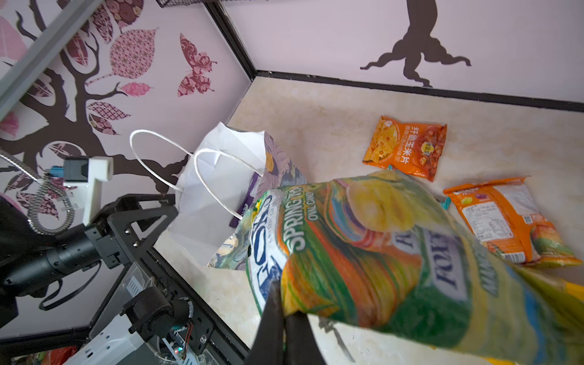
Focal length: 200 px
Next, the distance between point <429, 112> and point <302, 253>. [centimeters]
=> Estimated: 58.3 centimeters.
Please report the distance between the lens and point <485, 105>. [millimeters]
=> That's 469 millimeters.
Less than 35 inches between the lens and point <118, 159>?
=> Yes.
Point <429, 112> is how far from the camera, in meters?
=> Maybe 0.512 meters.
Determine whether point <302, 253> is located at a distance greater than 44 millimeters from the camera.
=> Yes.
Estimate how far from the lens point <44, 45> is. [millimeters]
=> That's 411 millimeters.
